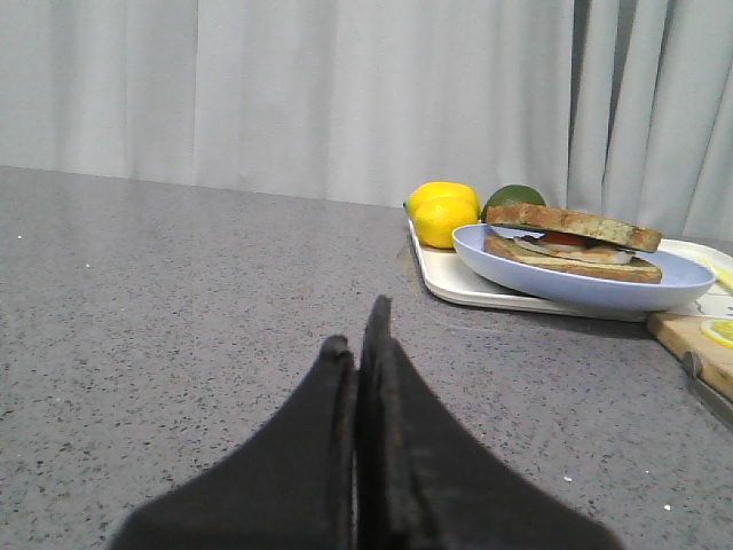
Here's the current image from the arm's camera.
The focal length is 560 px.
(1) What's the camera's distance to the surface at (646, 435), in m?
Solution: 0.308 m
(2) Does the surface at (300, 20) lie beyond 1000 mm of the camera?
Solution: No
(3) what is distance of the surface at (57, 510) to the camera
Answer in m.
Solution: 0.219 m
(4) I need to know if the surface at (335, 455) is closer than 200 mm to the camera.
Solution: Yes
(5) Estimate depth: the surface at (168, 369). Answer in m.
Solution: 0.324 m
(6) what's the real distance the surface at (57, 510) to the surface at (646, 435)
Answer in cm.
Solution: 28.6 cm
